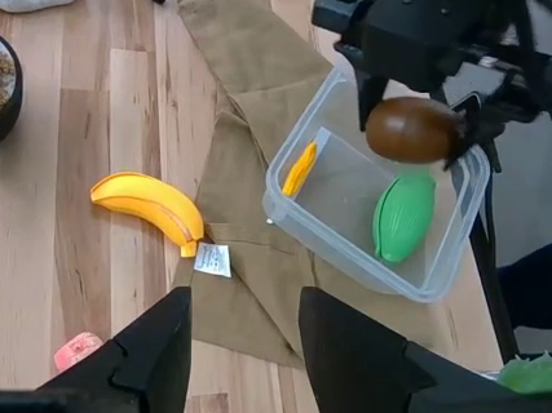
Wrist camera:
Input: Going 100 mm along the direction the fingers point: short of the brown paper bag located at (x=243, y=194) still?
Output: yes
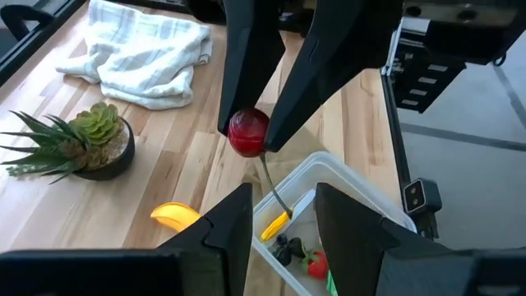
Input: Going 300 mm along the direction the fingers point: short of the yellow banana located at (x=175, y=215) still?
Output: no
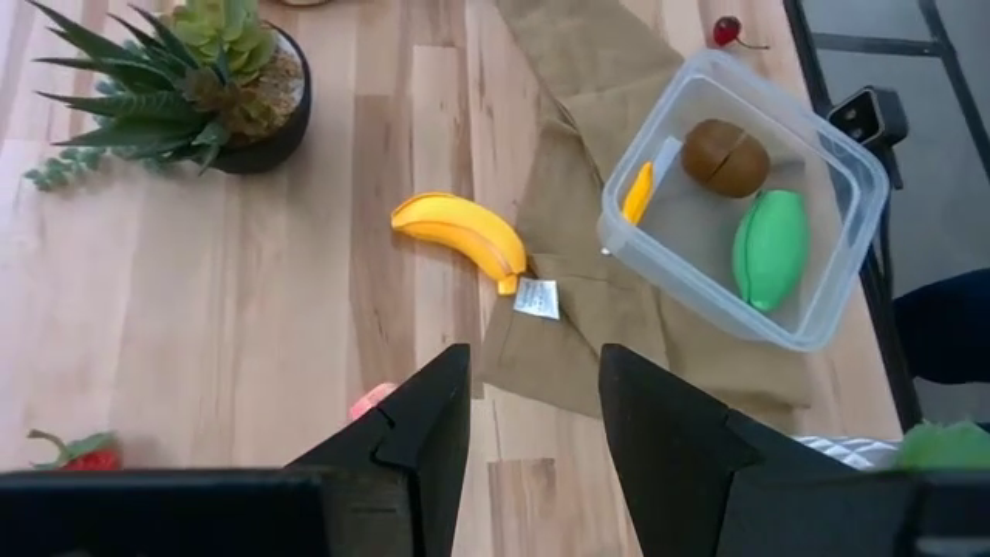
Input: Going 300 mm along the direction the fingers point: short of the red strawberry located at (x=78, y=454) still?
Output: no
